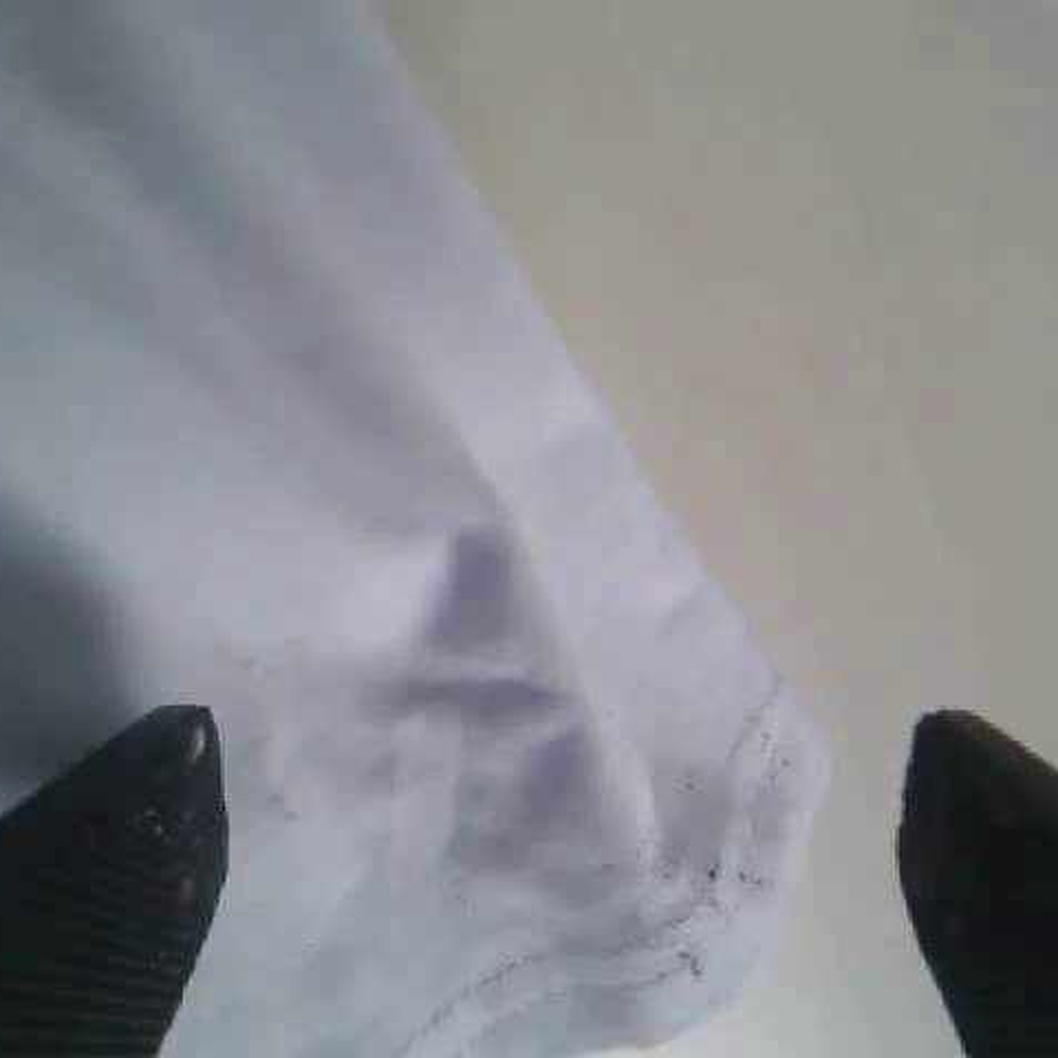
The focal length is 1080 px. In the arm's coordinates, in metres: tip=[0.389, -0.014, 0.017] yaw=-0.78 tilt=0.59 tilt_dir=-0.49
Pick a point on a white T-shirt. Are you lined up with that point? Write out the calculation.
White T-shirt: pixel (236, 435)
Spot straight below the gripper: (403, 666)
Offset right in the image ~ -0.022 m
Offset up in the image ~ 0.033 m
Image right, in the arm's axes = (cos(yaw), sin(yaw)) = (cos(-0.78), sin(-0.78)) = (0.711, -0.703)
Image up, in the arm's axes = (-sin(yaw), cos(yaw)) = (0.703, 0.711)
Move = offset right * image right + offset up * image up = -0.022 * (0.711, -0.703) + 0.033 * (0.703, 0.711) = (0.008, 0.039) m
Goal = tip + move = (0.389, -0.014) + (0.008, 0.039) = (0.397, 0.025) m
Distance to move = sqrt(0.008**2 + 0.039**2) = 0.040 m
Lined up (within 0.02 m)? 0.040 >= 0.02, so no
